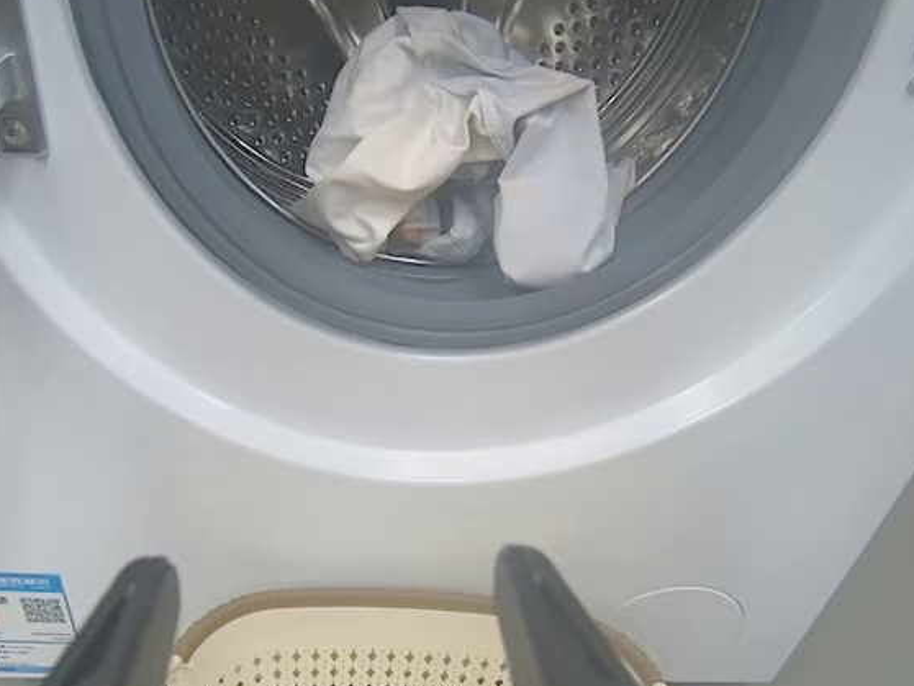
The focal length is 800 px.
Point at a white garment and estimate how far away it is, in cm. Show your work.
Pixel: (443, 102)
Opposite edges: (327, 112), (623, 197)
Span in the image = sqrt((623 - 327)^2 + (197 - 112)^2) = 308 px
Real span ≈ 15.2 cm
Depth = focal length * real span / span in the image = 800 * 15.2 / 308 = 39.5 cm
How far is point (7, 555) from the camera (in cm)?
46.2
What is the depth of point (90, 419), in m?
0.40
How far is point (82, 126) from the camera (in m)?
0.32
